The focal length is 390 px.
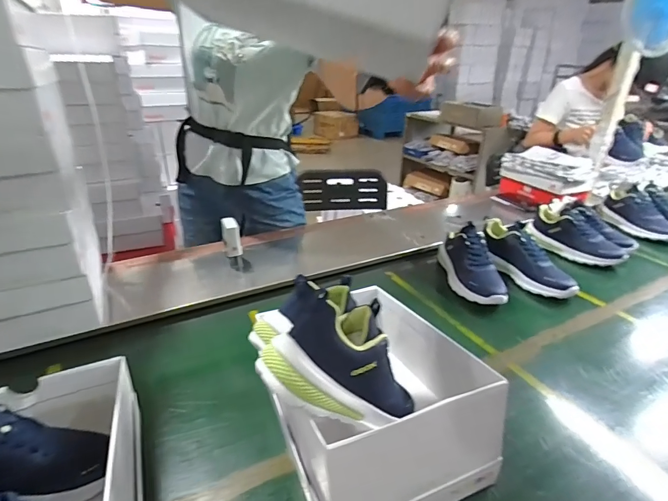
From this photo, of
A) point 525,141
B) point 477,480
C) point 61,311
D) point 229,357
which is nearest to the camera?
point 477,480

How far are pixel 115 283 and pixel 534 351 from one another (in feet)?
3.07

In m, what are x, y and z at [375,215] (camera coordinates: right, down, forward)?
(0.134, -0.113, 1.265)

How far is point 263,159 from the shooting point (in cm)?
105.9

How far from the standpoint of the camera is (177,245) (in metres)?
1.39

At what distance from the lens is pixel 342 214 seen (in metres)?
2.18

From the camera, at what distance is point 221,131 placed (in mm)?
1008

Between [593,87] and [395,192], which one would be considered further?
[395,192]

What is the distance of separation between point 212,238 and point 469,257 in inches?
29.11

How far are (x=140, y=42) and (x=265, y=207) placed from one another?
1.09 metres

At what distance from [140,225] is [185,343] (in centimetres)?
70.7

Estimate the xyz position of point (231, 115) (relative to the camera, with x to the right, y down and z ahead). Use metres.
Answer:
(-0.254, -0.334, 0.971)

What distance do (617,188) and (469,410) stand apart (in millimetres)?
1332

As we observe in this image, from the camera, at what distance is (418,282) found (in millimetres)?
1018

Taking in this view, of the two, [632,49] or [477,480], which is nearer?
[477,480]

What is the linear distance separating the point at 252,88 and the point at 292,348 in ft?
2.43

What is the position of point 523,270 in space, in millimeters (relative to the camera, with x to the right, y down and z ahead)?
(459, 49, 946)

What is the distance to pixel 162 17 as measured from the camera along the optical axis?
1606 millimetres

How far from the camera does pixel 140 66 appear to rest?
1.68 meters

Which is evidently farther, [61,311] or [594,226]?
[594,226]

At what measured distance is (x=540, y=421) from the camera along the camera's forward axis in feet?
1.89

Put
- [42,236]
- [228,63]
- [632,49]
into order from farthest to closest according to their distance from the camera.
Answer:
[632,49], [228,63], [42,236]

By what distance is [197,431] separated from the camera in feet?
1.85
